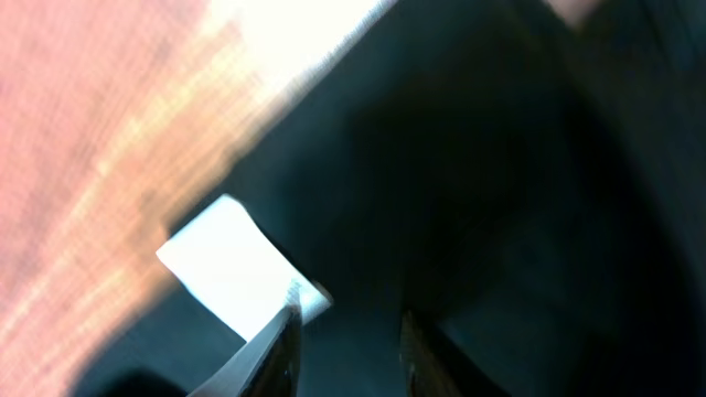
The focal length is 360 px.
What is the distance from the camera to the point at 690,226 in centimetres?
11.9

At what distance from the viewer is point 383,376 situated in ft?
0.57

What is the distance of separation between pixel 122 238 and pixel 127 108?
0.07 metres

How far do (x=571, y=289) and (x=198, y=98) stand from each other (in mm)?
164

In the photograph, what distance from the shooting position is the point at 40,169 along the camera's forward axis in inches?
6.95

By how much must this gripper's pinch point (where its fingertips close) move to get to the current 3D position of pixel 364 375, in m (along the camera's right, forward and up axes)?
(0.007, 0.081, -0.053)

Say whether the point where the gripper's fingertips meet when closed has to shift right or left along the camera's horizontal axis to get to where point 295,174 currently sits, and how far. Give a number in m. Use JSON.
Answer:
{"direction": "left", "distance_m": 0.022}

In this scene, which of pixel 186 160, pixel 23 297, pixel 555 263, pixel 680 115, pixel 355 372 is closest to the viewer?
pixel 680 115

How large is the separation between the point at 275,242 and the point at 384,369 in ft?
0.27

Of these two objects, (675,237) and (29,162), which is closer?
(675,237)

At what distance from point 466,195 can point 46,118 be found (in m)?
0.19

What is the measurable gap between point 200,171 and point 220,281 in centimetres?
5.7

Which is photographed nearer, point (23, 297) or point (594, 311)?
point (594, 311)

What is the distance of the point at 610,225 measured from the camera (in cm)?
12.5

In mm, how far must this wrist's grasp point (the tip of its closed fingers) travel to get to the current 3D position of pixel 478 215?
68

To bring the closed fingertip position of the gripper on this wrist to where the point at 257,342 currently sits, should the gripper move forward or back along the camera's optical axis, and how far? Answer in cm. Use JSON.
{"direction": "back", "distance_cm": 2.3}

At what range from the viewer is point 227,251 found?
0.552 ft

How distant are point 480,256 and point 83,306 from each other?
0.727 ft

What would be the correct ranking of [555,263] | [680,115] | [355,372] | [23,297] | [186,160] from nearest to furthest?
[680,115] → [555,263] → [186,160] → [355,372] → [23,297]

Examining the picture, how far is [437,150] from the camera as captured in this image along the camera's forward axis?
5.08 inches

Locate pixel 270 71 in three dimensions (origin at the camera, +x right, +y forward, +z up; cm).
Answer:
(-2.9, 13.3, 4.7)

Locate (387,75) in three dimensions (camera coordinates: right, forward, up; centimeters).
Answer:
(1.3, 12.4, 4.2)

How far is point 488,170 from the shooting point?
12.8 cm

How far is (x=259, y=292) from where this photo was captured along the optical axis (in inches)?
6.79

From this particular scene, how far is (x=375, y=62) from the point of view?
0.12m

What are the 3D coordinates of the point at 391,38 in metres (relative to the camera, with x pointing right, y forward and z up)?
(0.014, 0.120, 0.053)

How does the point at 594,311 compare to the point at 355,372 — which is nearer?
the point at 594,311
